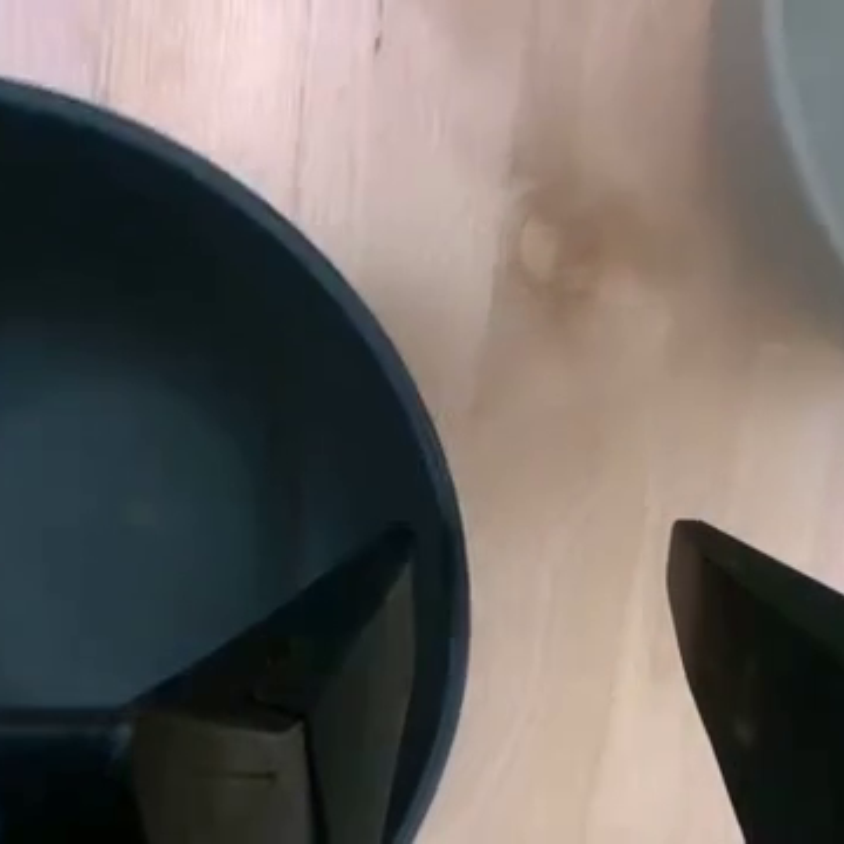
**Question:** Under 20 cm from my fingertips to the black bowl at (66,420)? Reply YES or NO.
**Answer:** YES

